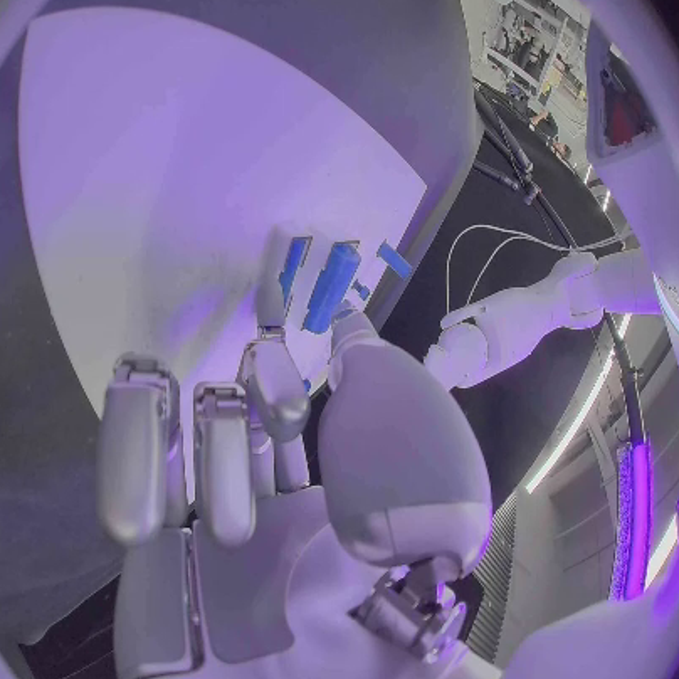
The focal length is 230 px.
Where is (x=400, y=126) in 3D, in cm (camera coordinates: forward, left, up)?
(16.2, -5.7, 14.6)

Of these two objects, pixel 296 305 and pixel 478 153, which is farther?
pixel 478 153

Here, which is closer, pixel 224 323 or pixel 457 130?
pixel 224 323

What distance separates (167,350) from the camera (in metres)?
0.098

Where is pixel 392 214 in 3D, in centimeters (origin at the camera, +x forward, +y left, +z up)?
(24.9, -6.4, 11.7)

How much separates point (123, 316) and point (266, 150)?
0.086 m

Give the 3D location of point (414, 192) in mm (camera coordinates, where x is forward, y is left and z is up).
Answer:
(271, -101, 155)

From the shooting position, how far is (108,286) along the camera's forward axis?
0.181 ft

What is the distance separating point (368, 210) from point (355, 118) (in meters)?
0.084

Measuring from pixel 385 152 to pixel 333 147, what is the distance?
0.072 m

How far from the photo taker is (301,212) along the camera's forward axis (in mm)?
131

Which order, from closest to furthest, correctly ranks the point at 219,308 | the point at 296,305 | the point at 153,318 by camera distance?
the point at 153,318
the point at 219,308
the point at 296,305

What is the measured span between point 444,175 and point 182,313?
1.444 feet

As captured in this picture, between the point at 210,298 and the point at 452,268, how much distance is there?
719mm

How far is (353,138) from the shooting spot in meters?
0.128

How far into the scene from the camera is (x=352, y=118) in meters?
0.116

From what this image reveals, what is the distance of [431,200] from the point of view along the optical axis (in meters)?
0.370

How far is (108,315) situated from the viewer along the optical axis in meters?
0.060

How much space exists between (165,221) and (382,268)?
0.307 metres

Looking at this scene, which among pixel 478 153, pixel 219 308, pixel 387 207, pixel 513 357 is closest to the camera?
pixel 219 308

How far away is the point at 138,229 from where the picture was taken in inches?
2.25

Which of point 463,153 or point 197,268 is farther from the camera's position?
point 463,153

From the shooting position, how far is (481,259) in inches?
24.40
